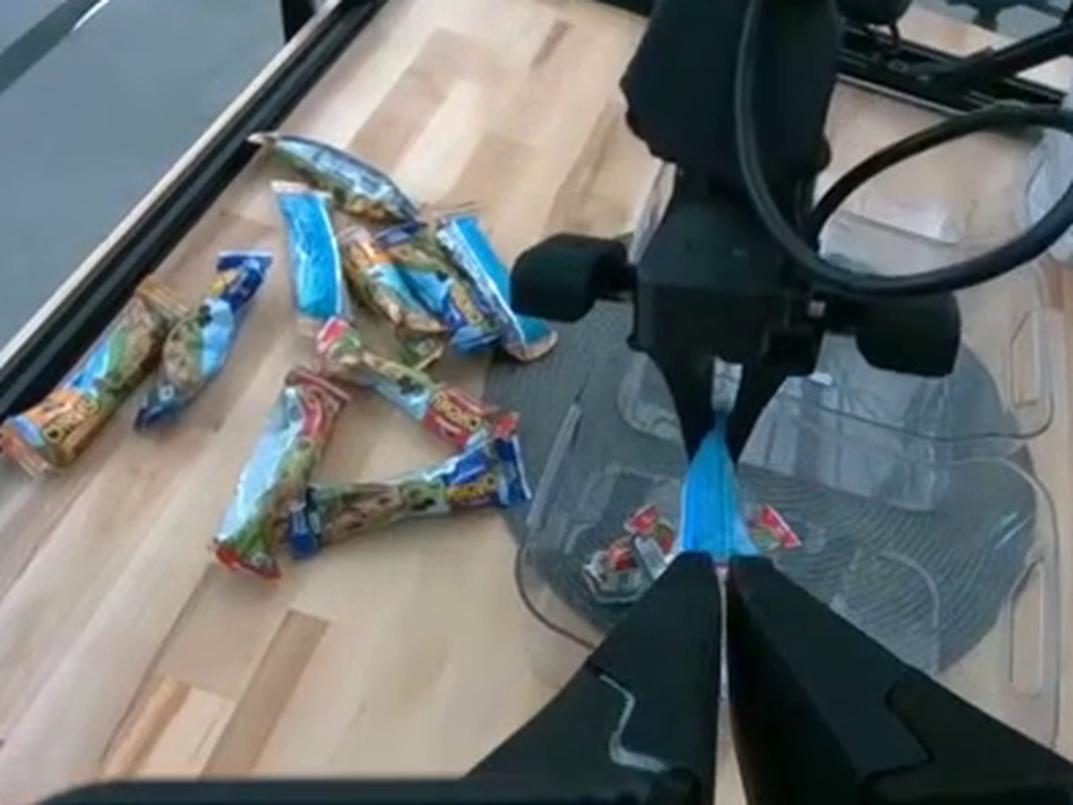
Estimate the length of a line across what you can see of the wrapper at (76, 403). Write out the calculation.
Physical size ≈ 11.3 cm
Edge pixels: (19, 462), (175, 303)
Apparent size = √((175 − 19)² + (462 − 303)²) = 223 px
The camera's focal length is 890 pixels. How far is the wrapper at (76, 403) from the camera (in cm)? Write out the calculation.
Distance = focal length × physical size ÷ apparent size = 890 × 11.3 ÷ 223 = 45.1 cm
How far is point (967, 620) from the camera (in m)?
0.512
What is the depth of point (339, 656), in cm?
43.2
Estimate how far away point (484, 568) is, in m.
0.468
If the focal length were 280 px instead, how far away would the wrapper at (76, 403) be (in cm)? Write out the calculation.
Distance = focal length × physical size ÷ apparent size = 280 × 11.3 ÷ 223 = 14.2 cm
